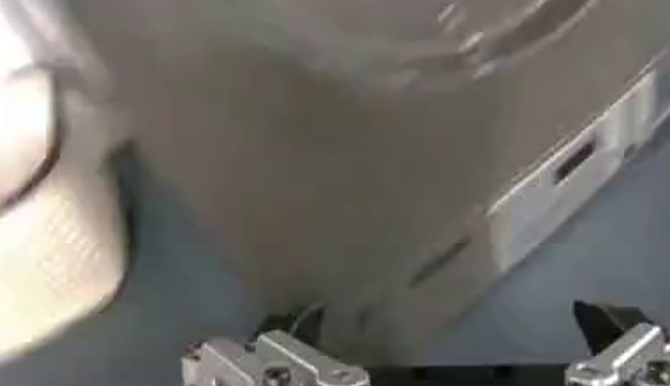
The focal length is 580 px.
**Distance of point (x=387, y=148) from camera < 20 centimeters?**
no

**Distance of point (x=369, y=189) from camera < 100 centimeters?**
yes

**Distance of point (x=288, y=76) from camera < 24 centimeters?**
no

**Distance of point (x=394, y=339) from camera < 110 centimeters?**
yes

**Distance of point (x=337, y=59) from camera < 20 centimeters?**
no

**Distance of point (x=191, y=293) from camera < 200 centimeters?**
yes

